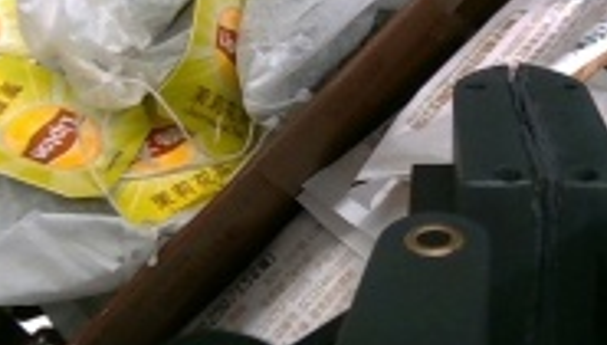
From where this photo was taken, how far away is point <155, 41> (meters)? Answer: From the lens, point <155, 41> is about 0.131 m away.
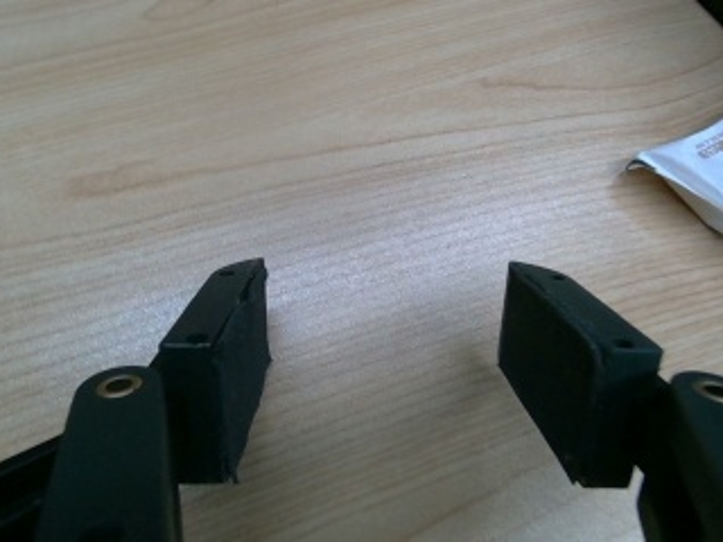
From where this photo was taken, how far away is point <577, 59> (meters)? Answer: From the lens, point <577, 59> is about 0.157 m away.
